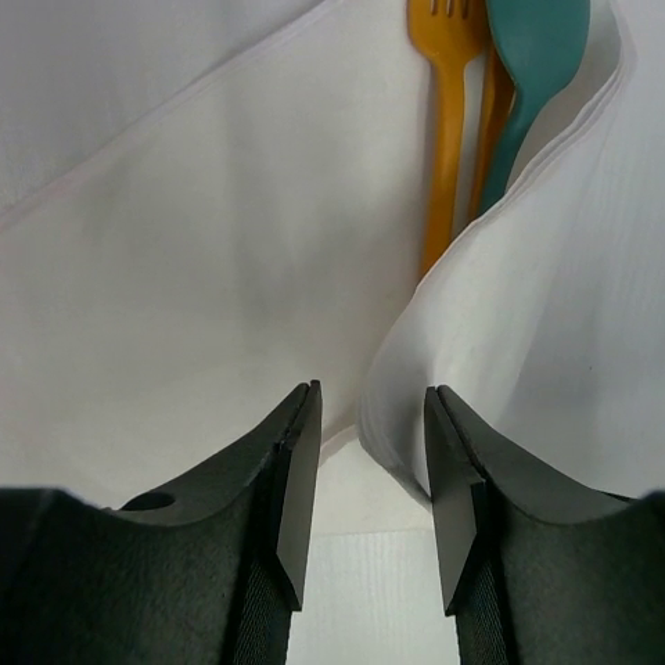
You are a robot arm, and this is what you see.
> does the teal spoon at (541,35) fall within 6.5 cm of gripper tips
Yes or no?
no
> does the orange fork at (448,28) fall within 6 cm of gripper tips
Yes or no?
no
